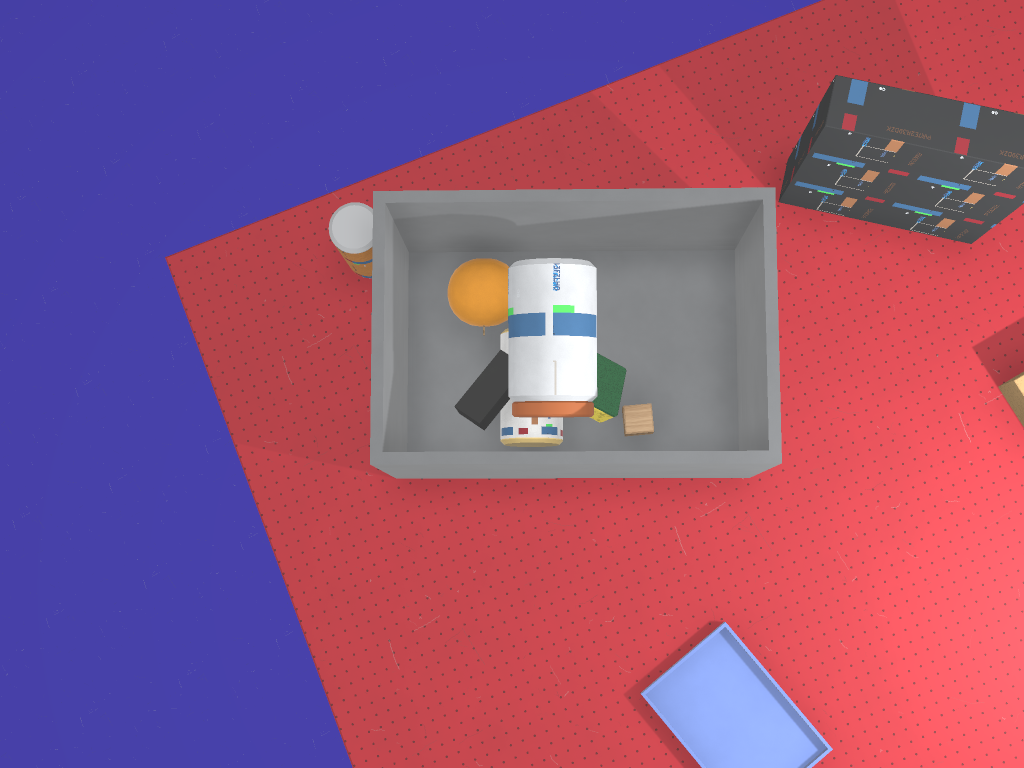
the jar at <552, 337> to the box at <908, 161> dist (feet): 1.2
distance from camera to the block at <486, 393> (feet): 4.8
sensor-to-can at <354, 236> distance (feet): 4.7
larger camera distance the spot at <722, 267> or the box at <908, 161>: spot at <722, 267>
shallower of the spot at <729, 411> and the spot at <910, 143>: spot at <910, 143>
